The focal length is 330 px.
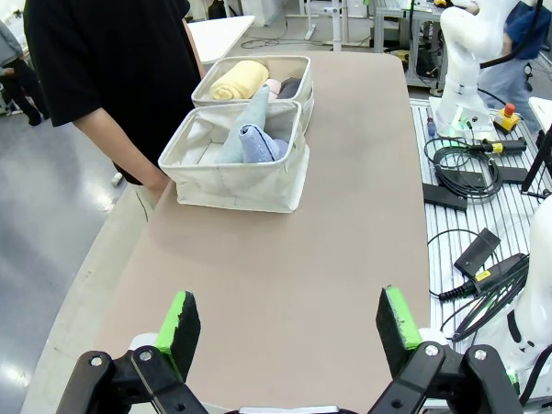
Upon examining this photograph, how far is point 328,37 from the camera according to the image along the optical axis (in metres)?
3.621

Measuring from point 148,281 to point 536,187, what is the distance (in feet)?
3.645

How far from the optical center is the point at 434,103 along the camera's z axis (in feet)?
3.611

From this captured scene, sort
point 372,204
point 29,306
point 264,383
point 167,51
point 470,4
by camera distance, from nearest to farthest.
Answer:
point 264,383 < point 372,204 < point 167,51 < point 29,306 < point 470,4

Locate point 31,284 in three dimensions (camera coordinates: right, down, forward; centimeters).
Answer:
(-158.0, 49.6, 170.0)

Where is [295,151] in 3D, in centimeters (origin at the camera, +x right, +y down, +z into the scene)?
(3.9, -11.2, 67.0)

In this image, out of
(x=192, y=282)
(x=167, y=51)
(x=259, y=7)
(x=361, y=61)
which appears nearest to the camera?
(x=192, y=282)

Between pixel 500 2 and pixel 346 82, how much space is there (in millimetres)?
562

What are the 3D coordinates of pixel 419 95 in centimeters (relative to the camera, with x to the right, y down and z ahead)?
(121.1, -94.2, 253.4)

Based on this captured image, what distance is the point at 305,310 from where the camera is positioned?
0.549m

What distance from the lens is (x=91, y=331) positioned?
1.465 m

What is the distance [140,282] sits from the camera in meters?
0.619

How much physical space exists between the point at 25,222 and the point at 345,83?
249.8cm

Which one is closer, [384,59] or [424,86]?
[384,59]

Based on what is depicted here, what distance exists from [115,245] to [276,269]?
155.7 cm

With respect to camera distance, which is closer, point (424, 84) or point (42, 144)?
point (424, 84)

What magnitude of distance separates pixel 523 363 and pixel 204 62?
1.423m

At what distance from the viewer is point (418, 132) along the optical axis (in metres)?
1.022

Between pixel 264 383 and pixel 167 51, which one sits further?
pixel 167 51

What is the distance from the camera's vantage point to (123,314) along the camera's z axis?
0.575 metres

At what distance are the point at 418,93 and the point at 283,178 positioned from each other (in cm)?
246.8

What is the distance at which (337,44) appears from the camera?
247.9cm

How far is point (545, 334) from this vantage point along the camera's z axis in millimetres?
357
